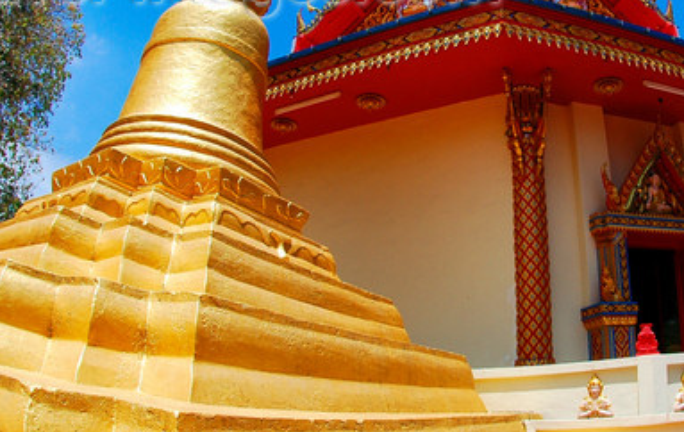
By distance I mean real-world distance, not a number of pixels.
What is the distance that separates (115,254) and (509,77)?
18.2ft

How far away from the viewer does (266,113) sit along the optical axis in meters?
9.10

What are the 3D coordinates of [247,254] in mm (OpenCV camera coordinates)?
(-427, 174, 3433)

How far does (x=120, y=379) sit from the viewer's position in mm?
2609

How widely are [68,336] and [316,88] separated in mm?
6014

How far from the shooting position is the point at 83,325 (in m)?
2.65

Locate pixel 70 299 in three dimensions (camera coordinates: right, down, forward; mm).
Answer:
(-944, 289, 2707)

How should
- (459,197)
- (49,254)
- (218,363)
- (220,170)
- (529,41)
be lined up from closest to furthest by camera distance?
(218,363), (49,254), (220,170), (529,41), (459,197)

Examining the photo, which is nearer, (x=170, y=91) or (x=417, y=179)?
(x=170, y=91)

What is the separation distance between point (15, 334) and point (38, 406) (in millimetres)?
824

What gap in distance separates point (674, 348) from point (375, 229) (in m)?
4.14

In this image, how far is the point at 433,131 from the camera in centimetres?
872

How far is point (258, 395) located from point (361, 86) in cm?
606

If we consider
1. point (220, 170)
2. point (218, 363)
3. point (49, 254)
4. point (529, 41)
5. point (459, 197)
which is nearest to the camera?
point (218, 363)

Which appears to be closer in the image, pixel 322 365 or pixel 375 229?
pixel 322 365

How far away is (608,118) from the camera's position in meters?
8.57

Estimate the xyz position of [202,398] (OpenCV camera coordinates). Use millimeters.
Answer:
(-446, 597, 2467)

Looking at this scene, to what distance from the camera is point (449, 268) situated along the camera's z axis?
8124 mm

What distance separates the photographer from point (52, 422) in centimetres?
198

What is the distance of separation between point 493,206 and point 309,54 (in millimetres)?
2670

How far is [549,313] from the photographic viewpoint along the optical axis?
23.7 feet

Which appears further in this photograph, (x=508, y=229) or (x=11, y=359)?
(x=508, y=229)

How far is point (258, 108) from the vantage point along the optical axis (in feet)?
16.3
